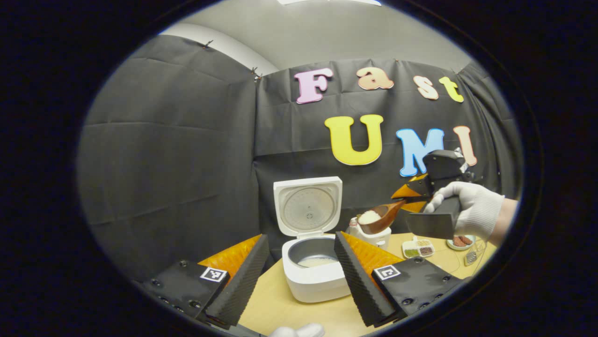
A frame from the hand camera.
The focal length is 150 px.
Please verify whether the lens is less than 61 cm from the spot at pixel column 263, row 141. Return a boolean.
False
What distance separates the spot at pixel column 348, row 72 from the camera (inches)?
31.5 in.
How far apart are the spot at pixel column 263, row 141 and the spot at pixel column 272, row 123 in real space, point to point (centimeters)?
Close to 15.3 cm.
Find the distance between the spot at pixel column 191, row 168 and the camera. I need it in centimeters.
58.3 cm, roughly.
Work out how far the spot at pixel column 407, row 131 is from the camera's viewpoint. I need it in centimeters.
I'd estimate 67.3 cm.
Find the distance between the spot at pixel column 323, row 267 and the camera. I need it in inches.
Around 12.4 in.
